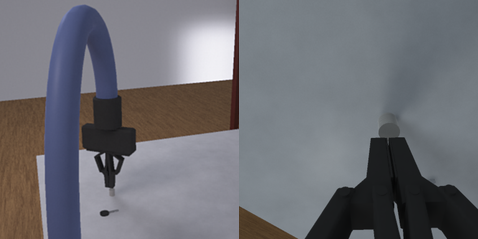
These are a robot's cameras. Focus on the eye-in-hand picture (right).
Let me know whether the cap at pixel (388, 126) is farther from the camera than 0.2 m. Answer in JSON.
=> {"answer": false}
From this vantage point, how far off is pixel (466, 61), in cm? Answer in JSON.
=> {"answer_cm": 10.8}
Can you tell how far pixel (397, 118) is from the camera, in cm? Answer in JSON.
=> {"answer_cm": 13.3}
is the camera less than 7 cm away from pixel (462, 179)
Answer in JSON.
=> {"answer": false}
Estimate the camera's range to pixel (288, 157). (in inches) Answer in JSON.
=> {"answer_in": 6.3}
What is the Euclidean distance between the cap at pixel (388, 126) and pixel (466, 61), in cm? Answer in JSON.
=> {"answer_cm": 7.1}
